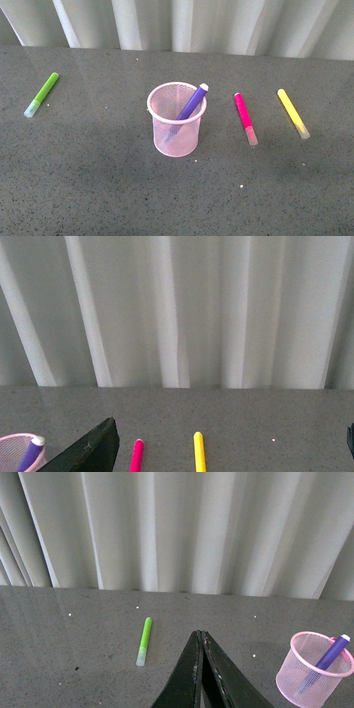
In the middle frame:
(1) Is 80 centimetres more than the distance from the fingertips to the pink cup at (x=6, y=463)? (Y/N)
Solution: Y
